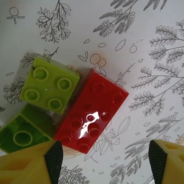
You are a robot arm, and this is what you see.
Measured sideways from the fingers, the position of the green brick at column 50, row 83 is 38 millimetres to the left.
Measured sideways from the fingers, the position of the red brick at column 90, row 111 is 11 millimetres to the left.
